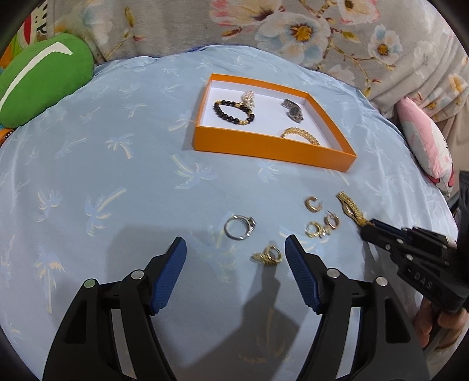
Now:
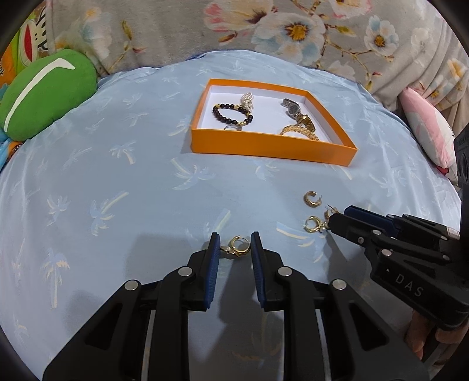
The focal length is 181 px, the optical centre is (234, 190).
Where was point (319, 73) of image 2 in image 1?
[319, 75]
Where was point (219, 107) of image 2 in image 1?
[220, 103]
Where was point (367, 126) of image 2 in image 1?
[364, 132]
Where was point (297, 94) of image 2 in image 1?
[297, 96]
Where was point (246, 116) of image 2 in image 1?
[248, 115]
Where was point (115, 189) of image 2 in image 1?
[111, 185]
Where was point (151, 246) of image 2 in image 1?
[152, 249]
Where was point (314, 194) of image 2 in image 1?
[315, 199]
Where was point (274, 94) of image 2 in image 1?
[275, 94]
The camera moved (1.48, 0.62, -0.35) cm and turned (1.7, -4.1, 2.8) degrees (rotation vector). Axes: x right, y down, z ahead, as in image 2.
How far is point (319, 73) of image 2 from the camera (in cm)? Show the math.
In image 1: (319, 75)
Lens distortion: too large to triangulate
Estimated depth ~ 44.3 cm
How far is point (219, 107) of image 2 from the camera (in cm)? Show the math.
In image 1: (220, 103)
Lens distortion: too large to triangulate
Estimated depth ~ 27.4 cm
